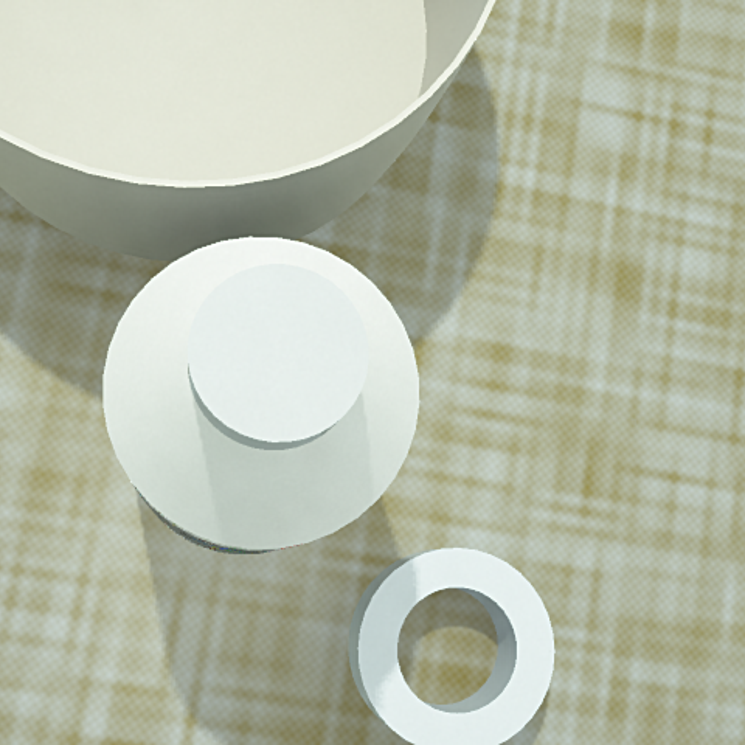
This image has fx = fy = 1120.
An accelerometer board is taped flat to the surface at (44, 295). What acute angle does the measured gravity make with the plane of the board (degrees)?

90°

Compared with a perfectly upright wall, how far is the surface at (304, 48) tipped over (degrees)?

90°

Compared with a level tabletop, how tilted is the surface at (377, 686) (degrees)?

0°

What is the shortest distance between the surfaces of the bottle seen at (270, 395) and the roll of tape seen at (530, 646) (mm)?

21 mm

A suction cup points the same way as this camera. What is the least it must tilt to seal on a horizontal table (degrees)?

13°

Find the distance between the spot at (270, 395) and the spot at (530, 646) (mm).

142 mm

